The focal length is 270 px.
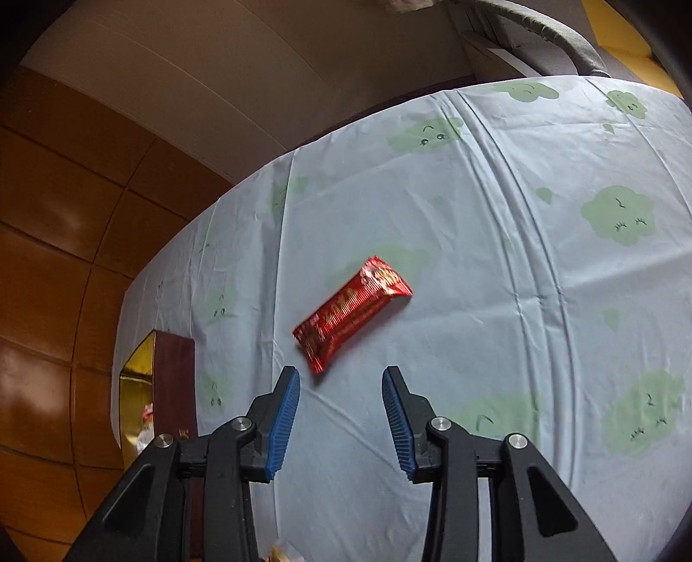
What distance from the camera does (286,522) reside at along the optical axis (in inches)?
5.81

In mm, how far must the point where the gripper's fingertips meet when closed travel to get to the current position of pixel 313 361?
44

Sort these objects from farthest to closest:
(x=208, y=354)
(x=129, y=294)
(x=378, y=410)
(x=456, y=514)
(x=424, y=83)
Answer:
(x=424, y=83)
(x=129, y=294)
(x=208, y=354)
(x=378, y=410)
(x=456, y=514)

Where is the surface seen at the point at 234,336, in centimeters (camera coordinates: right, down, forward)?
(-10.1, 3.3, 23.8)

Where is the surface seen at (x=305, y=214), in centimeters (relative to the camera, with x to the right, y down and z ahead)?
(-3.1, -7.9, 22.8)

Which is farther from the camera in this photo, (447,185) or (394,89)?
(394,89)

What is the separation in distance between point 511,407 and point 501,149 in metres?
0.171

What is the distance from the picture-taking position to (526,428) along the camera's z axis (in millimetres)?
99

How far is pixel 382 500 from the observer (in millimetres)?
124

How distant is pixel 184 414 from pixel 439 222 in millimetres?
298

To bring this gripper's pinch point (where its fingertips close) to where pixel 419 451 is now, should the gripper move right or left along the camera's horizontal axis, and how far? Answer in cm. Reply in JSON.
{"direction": "right", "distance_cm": 2.2}

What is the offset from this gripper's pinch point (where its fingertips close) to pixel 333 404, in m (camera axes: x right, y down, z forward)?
(-0.005, 0.029, 0.031)

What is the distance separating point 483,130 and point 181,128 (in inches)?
55.25

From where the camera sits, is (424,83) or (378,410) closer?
(378,410)

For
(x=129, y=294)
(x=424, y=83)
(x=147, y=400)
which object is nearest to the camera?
(x=147, y=400)

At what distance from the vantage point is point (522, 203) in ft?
0.424

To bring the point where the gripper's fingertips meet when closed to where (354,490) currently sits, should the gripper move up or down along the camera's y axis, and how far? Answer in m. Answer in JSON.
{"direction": "down", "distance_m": 0.079}

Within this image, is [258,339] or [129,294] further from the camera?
[129,294]

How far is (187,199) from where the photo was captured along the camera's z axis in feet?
3.613

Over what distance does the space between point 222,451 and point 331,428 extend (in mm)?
107

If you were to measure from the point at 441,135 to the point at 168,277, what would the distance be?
463 mm

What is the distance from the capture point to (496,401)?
11.3 cm

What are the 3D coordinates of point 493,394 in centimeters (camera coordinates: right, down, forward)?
(7.9, 4.8, 11.4)

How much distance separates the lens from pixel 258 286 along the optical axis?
23.8 cm

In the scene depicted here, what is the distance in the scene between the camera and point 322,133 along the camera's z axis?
3.592 ft

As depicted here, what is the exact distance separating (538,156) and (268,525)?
34.7 cm

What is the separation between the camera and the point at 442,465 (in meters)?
0.059
